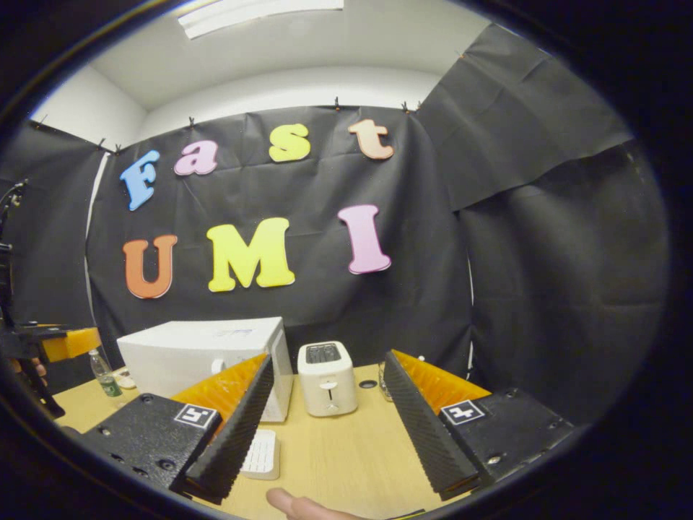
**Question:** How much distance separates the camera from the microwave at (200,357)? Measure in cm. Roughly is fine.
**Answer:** ~38 cm

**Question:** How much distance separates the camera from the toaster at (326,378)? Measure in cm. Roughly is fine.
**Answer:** ~44 cm

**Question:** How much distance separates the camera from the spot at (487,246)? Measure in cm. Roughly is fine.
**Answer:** ~79 cm

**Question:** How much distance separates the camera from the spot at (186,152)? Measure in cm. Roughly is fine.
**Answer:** ~83 cm

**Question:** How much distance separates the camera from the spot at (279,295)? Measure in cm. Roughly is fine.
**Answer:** ~85 cm

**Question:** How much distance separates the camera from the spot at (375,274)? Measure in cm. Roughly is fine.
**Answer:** ~89 cm

